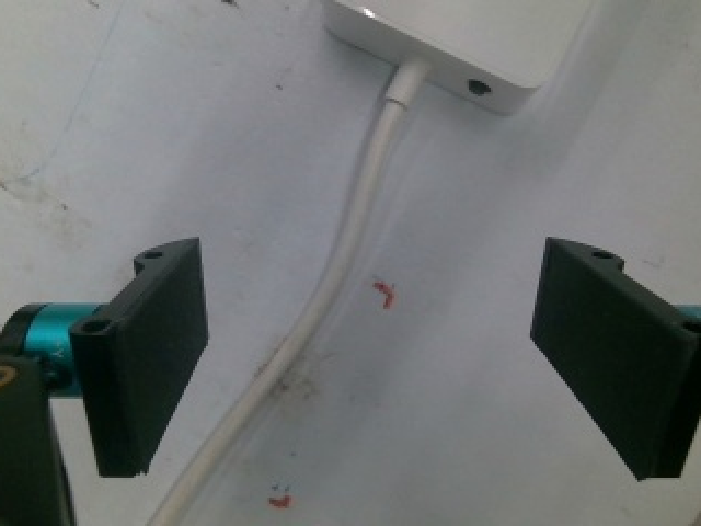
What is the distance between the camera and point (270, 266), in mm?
193 mm
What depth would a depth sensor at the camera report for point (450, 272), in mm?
189 mm
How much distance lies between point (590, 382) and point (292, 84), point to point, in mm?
152 mm
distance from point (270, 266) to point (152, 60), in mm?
99 mm
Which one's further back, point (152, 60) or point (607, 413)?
point (152, 60)
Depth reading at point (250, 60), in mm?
191 mm
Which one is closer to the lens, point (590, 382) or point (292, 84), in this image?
point (590, 382)
